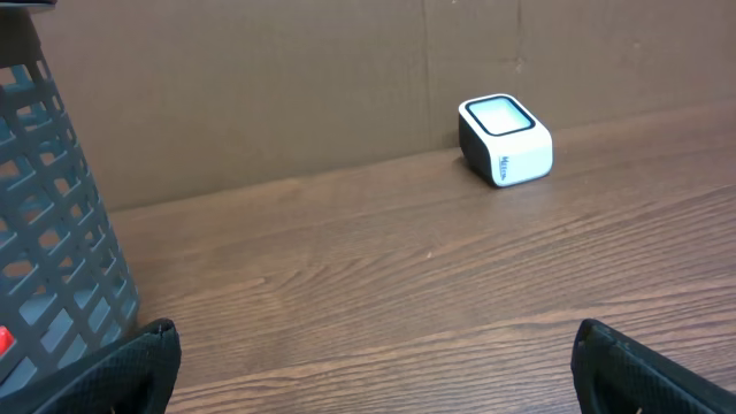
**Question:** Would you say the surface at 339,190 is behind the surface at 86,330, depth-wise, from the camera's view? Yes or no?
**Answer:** yes

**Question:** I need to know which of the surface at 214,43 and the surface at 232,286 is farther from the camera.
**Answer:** the surface at 214,43

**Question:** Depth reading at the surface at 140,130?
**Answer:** 58.2 centimetres

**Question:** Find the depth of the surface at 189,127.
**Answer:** 58.6 centimetres

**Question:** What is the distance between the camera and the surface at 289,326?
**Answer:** 33.7 centimetres

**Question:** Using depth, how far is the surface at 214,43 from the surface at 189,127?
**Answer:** 13.6 centimetres

